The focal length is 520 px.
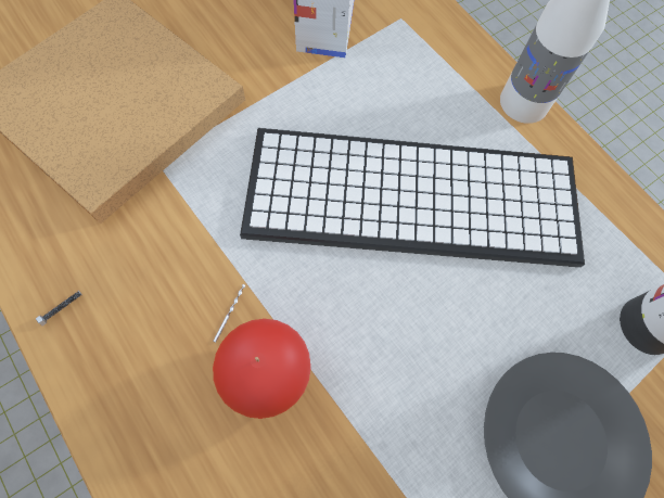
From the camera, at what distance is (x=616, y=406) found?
0.484 meters

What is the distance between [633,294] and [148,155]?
0.526 meters

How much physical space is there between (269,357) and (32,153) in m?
0.336

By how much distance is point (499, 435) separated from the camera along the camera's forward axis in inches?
18.64

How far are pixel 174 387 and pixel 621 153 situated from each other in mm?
1548

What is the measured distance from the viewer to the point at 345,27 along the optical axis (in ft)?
1.924

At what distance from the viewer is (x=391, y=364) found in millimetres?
506

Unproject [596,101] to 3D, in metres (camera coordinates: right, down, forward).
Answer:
(0.854, -0.476, 1.630)

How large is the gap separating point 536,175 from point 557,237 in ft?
0.245

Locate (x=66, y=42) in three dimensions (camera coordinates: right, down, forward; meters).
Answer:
(-0.299, -0.233, 0.597)

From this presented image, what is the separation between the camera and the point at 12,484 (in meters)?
1.220

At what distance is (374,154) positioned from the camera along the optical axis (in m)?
0.568

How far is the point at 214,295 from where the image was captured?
1.727 ft

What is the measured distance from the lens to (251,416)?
17.46 inches

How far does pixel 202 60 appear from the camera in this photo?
59.4cm

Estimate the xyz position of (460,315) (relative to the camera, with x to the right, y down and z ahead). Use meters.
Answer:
(0.130, 0.066, 0.524)
